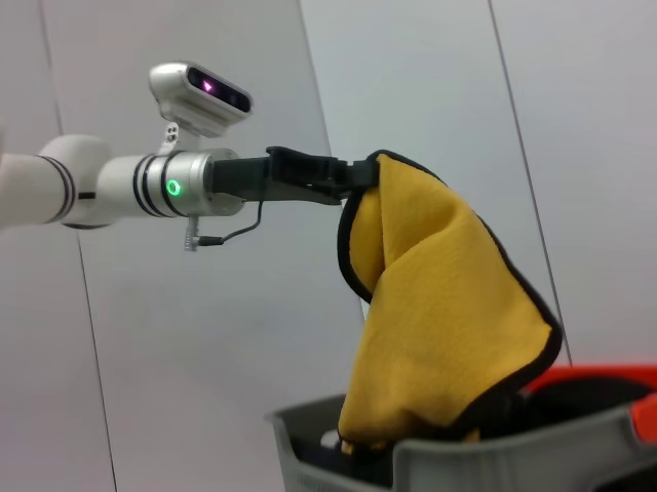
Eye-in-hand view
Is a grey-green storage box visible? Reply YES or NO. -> YES
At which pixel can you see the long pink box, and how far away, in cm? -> not in view
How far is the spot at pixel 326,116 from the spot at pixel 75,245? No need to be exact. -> around 43 cm
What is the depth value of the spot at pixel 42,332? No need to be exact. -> around 77 cm
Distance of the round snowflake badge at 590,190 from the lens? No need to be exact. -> can't see any round snowflake badge
